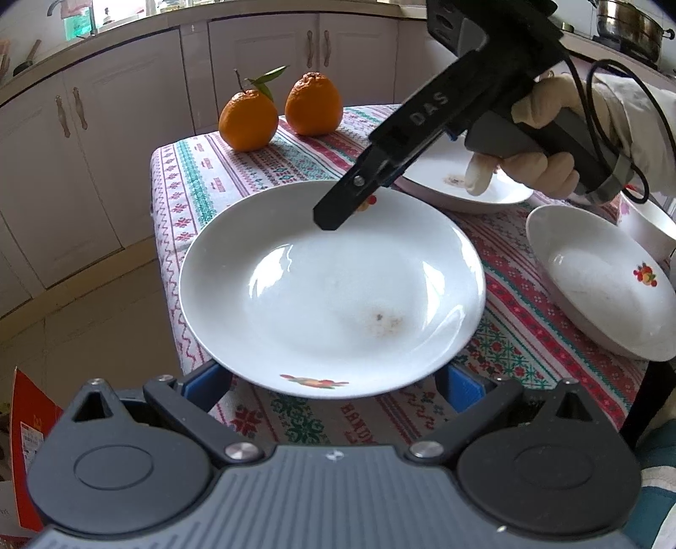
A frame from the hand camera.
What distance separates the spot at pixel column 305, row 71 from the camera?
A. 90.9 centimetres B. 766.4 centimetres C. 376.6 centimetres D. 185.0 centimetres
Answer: A. 90.9 centimetres
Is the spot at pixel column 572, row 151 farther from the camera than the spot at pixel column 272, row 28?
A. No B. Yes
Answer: A. No
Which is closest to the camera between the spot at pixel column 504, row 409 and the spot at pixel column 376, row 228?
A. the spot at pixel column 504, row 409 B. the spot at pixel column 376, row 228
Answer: A. the spot at pixel column 504, row 409
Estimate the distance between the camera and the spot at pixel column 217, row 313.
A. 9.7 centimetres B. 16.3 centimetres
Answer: B. 16.3 centimetres
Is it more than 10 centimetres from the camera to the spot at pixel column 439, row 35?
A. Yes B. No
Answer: A. Yes
